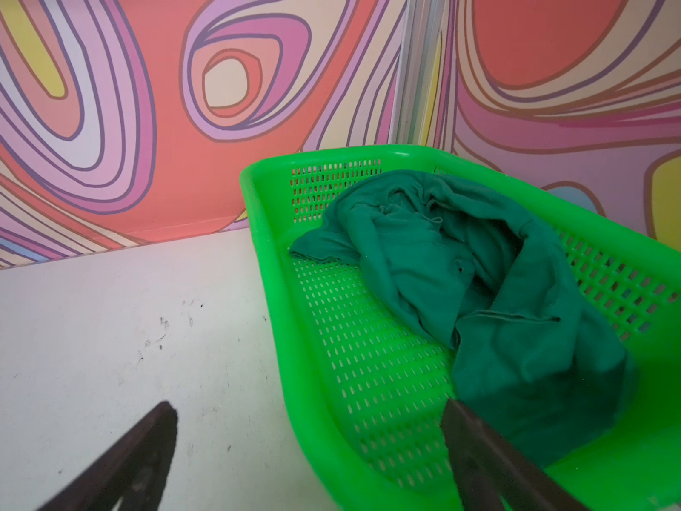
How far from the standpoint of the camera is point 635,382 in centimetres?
20.9

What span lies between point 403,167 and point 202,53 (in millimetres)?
282

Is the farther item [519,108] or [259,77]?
[259,77]

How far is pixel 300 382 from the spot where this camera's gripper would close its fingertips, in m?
0.028

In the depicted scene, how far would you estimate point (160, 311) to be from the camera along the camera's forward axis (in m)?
0.274

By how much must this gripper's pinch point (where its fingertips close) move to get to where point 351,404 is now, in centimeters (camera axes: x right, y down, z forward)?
(1.9, 5.0, 11.5)

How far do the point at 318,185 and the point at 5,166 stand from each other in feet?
1.256

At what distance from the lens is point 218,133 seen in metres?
0.377

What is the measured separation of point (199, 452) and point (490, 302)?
24.8cm

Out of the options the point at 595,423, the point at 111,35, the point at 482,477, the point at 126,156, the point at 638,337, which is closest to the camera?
the point at 482,477

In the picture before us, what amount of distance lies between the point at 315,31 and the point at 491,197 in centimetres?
29.8

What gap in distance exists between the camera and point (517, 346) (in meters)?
0.217

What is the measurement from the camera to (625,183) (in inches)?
9.81

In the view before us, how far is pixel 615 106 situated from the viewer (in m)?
0.246

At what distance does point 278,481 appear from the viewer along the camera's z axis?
172 millimetres

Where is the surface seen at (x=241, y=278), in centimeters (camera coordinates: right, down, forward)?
(-11.7, 2.5, 32.2)

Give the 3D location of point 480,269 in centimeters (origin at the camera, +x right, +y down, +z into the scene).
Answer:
(12.1, 1.2, 27.1)

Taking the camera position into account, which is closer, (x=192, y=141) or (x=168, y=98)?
(x=168, y=98)

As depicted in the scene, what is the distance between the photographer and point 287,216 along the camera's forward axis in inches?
14.31

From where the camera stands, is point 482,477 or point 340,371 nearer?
point 482,477

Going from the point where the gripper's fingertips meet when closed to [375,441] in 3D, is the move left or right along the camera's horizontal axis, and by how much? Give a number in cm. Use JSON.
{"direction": "right", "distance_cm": 3.4}

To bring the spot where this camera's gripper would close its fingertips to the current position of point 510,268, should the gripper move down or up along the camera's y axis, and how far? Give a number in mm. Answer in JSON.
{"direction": "up", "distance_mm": 41}

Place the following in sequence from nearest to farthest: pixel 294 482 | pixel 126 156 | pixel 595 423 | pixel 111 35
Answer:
pixel 294 482 → pixel 595 423 → pixel 111 35 → pixel 126 156

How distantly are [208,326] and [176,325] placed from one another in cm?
3.1

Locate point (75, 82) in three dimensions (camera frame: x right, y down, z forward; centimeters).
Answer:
(-30.5, -18.7, 29.3)

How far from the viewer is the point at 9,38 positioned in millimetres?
257

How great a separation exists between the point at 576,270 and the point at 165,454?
0.948ft
